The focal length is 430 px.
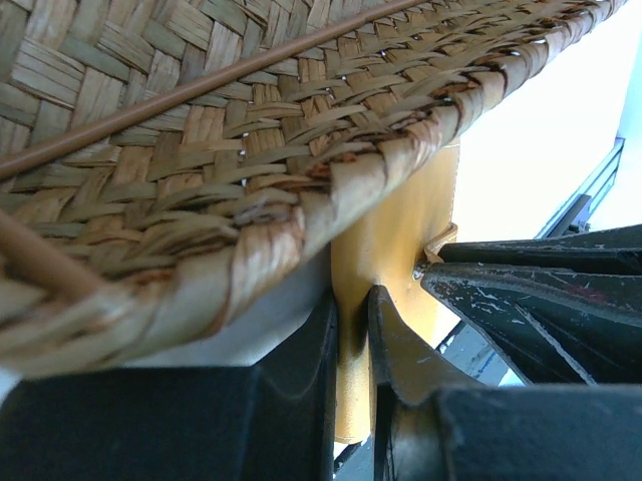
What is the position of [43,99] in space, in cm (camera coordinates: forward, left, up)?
(7.2, 4.4, 2.3)

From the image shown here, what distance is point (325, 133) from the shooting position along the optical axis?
6.9 centimetres

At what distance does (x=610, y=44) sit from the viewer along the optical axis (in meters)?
0.38

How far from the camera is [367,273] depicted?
0.443 feet

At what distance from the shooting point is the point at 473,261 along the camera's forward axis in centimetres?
15.2

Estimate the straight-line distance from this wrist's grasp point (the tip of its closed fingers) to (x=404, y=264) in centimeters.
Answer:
2.2

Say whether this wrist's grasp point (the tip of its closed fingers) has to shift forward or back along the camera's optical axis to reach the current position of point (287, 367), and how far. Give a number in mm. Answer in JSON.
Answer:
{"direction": "back", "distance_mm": 66}

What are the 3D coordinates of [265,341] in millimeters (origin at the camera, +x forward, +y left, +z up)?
(134, 17, -31)

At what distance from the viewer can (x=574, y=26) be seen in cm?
8.3

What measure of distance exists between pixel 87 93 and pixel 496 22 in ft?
0.30

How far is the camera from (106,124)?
0.08m

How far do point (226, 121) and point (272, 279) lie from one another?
0.186 feet

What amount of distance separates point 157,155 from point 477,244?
11.6 centimetres

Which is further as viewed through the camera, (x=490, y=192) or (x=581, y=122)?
(x=581, y=122)

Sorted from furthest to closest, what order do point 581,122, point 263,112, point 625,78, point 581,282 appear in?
point 625,78
point 581,122
point 581,282
point 263,112

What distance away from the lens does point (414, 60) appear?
91 mm

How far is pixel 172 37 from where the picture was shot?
86mm

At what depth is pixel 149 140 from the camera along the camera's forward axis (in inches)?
3.15

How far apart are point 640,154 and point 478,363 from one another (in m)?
0.49

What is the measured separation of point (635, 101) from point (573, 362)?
0.61m

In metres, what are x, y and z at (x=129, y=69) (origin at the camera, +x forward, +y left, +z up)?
(0.081, 0.035, 0.031)

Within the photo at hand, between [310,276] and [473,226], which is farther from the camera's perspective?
[473,226]

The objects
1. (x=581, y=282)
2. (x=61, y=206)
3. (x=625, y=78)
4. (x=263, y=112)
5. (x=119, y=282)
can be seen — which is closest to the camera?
(x=119, y=282)

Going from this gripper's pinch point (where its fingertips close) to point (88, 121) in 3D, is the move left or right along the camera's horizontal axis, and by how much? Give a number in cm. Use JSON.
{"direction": "left", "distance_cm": 5.2}

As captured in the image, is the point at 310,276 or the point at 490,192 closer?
the point at 310,276

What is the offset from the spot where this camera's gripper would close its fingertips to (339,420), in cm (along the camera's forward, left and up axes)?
(0.2, 0.5, -4.4)
